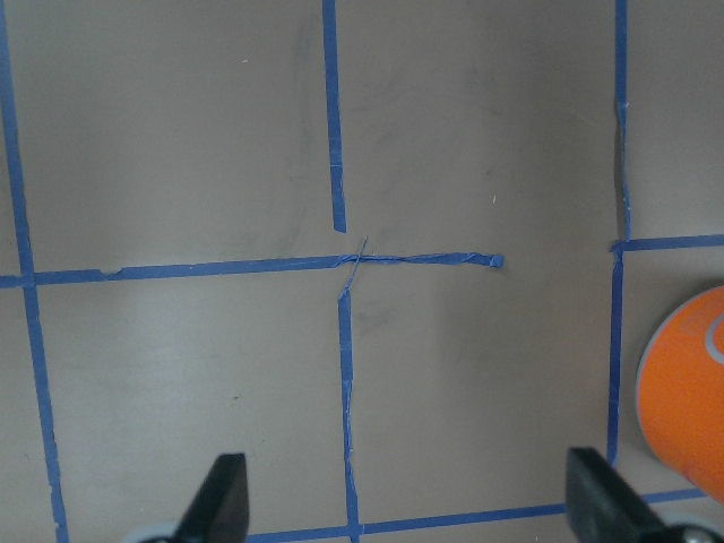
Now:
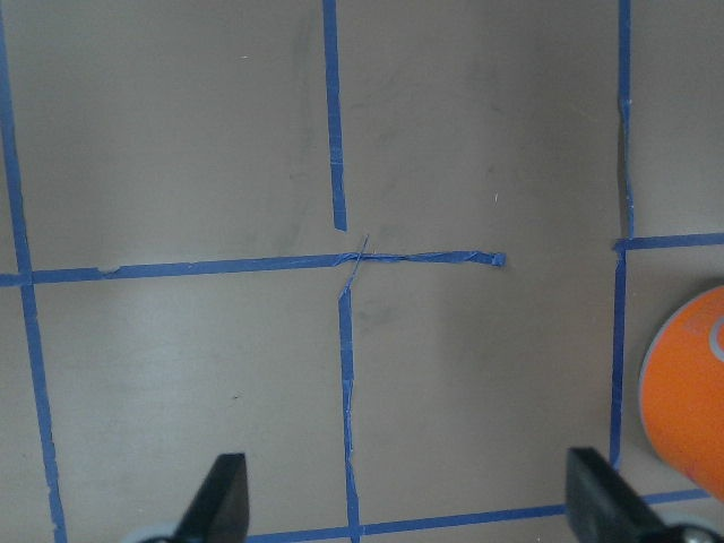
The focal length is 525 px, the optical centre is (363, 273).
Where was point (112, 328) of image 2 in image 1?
[114, 329]
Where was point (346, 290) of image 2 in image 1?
[346, 291]
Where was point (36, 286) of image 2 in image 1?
[39, 288]
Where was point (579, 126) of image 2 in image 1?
[577, 128]
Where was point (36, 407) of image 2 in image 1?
[38, 407]
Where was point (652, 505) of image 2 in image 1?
[651, 504]
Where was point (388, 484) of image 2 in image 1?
[387, 484]
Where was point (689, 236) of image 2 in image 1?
[686, 238]
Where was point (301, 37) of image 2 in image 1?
[301, 41]
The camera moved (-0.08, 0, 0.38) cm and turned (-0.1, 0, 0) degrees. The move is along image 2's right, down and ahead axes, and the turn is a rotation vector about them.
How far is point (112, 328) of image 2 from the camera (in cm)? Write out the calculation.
Same point in image 1: (114, 329)
Lens distortion: small
With the camera's turn undone = (114, 329) rotated by (0.1, 0, 0) degrees = (114, 328)
Parallax in x = 114 - 112 = 2 px, too small to triangulate
Depth by eye ≈ 41.2 cm
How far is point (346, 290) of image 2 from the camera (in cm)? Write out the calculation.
Same point in image 1: (346, 291)
Lens distortion: small
With the camera's turn undone = (346, 291) rotated by (0.1, 0, 0) degrees = (346, 290)
Parallax in x = 346 - 346 = 0 px, too small to triangulate
Depth by eye ≈ 42.5 cm
